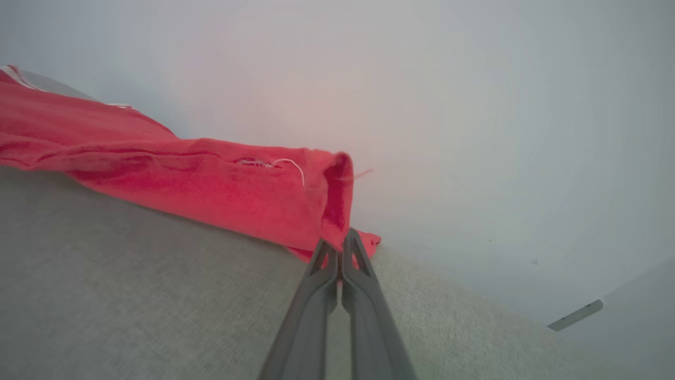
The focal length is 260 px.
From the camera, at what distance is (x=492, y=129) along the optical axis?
0.934ft

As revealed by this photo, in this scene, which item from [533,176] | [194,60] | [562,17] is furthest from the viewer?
[194,60]

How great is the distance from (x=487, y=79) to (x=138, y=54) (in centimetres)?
52.1

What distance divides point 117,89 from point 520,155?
2.239ft

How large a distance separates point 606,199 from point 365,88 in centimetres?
30.3

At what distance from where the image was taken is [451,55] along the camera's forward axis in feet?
0.855

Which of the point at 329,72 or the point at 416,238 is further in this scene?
the point at 416,238

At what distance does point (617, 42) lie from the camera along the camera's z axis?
0.206 metres

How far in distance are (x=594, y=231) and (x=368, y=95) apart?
0.323 meters

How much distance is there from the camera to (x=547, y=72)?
9.36 inches

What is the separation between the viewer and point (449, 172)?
0.333 m

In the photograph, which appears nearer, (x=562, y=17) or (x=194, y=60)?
(x=562, y=17)

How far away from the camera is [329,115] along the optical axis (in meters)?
0.351

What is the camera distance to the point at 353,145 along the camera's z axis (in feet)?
1.189

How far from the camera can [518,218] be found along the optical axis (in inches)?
13.12

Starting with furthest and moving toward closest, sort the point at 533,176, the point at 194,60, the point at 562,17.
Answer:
the point at 194,60 > the point at 533,176 > the point at 562,17

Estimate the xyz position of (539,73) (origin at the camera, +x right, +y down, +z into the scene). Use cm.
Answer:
(19.4, -11.0, 24.1)

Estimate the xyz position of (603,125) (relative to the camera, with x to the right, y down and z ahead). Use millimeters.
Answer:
(263, -62, 244)

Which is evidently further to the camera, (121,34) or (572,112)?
(121,34)

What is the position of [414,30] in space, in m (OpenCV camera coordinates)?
(0.079, -0.160, 0.260)

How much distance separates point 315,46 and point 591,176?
34.4 centimetres

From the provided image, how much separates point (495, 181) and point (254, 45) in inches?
13.85

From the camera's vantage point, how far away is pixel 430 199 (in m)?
0.365
